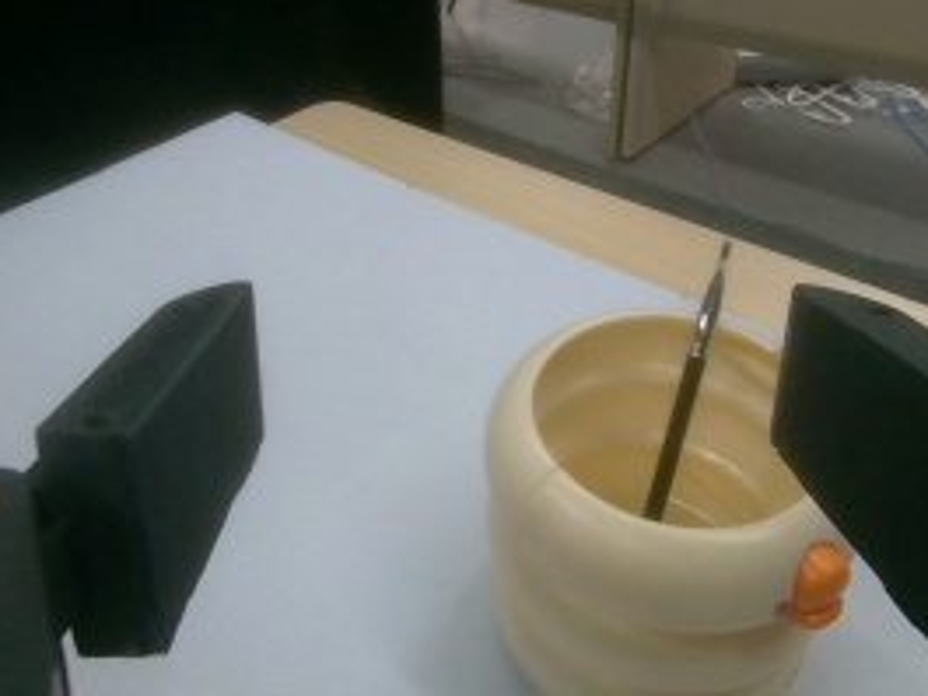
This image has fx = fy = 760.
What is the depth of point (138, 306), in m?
0.413
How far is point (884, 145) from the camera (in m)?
1.771
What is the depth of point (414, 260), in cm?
43.7
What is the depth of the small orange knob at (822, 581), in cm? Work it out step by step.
Actual size ~ 2.2 cm
Endpoints: (808, 629), (833, 545)
Size in pixels = sqrt((833 - 808)**2 + (629 - 545)**2) = 88 px
Depth = focal length * actual size / size in pixels = 760 * 2.2 / 88 = 19.0 cm
